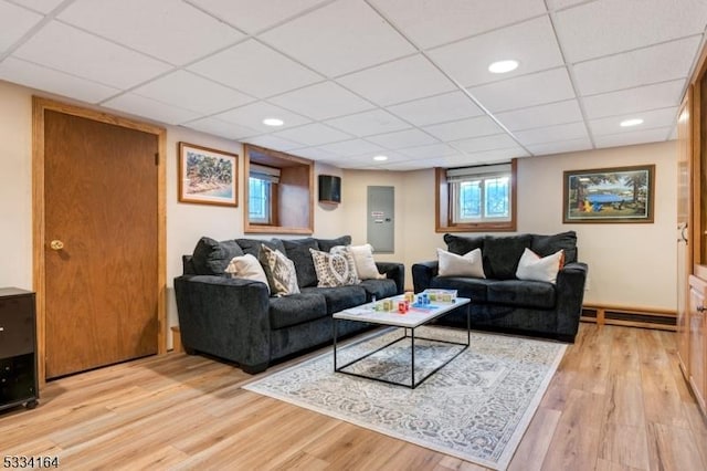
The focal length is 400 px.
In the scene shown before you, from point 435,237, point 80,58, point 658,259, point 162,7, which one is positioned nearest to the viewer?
point 162,7

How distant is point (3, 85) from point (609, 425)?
13.1ft

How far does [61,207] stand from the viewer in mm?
2756

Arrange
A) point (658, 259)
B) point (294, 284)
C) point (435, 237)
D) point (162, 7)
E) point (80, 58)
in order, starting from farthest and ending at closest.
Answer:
point (435, 237), point (658, 259), point (294, 284), point (80, 58), point (162, 7)

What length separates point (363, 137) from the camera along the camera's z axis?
3.89 m

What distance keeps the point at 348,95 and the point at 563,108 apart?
65.0 inches

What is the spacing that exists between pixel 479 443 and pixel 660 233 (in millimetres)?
3649

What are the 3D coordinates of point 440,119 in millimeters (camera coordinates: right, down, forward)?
(717, -955, 3314)

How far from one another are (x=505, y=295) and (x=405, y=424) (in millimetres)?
2137

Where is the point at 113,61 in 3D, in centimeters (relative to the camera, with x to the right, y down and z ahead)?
(-131, -95, 218)

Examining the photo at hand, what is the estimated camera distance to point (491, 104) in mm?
2934

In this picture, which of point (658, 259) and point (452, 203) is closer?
point (658, 259)

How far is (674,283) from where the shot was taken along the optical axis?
416cm

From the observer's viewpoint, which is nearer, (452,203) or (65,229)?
(65,229)

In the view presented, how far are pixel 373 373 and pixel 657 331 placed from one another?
3.18 meters

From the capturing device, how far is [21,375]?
89.3 inches

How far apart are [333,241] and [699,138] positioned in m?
3.24

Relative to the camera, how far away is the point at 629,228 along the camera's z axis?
4.34m

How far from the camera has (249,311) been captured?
2811 millimetres

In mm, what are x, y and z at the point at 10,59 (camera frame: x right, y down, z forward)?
(-1848, -949, 2158)

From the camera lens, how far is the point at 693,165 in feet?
7.79

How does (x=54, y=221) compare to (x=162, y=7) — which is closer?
(x=162, y=7)

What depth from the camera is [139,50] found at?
205cm
